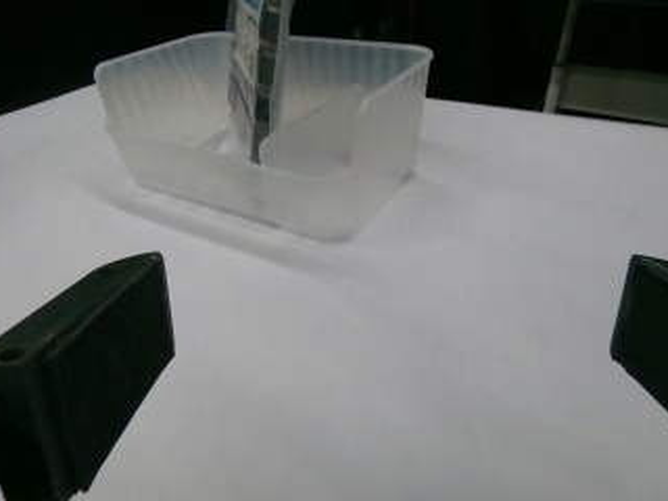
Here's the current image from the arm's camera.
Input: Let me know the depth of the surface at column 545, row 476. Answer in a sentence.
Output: Seen from the camera, the surface at column 545, row 476 lies at a depth of 0.168 m.
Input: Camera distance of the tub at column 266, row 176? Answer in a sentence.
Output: The camera's distance to the tub at column 266, row 176 comes out to 0.283 m.
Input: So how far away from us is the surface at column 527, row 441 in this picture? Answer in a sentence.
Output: The camera sees the surface at column 527, row 441 at a depth of 0.179 m.
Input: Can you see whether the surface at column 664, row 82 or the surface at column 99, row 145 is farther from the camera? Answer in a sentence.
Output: Comparing how far the surface at column 664, row 82 and the surface at column 99, row 145 are from the camera, the farther is the surface at column 664, row 82.
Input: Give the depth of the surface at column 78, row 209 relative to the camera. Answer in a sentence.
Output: As far as I can tell, the surface at column 78, row 209 is 0.358 m from the camera.
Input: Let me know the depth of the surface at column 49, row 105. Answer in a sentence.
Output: From the viewpoint of this photo, the surface at column 49, row 105 is 0.576 m away.
